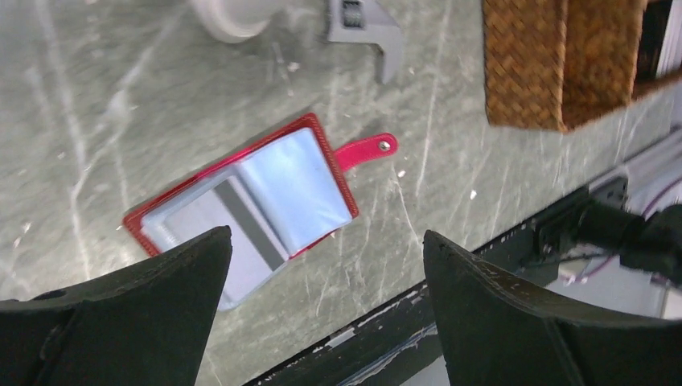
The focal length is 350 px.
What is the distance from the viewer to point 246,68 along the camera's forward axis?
0.817 feet

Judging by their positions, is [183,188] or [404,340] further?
[404,340]

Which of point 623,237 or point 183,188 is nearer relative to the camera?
point 183,188

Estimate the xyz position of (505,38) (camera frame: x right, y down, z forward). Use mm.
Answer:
(151, -143, 314)

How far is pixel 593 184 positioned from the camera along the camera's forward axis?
500 mm

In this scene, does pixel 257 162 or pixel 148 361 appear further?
pixel 257 162

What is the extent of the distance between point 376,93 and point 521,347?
0.858ft

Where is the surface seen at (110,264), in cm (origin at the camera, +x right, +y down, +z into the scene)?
(-16.3, 4.9, 24.5)

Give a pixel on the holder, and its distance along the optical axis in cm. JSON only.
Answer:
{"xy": [298, 186], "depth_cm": 27.6}

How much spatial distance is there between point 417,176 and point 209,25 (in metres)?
0.224

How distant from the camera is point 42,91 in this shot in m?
0.202

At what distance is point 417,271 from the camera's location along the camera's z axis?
38.5 centimetres

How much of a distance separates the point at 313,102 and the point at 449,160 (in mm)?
164

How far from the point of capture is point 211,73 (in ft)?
0.785

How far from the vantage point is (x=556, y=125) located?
0.303 meters

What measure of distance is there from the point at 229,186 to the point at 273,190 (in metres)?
0.034

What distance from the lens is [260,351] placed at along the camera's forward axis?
12.67 inches

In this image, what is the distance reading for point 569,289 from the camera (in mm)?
545
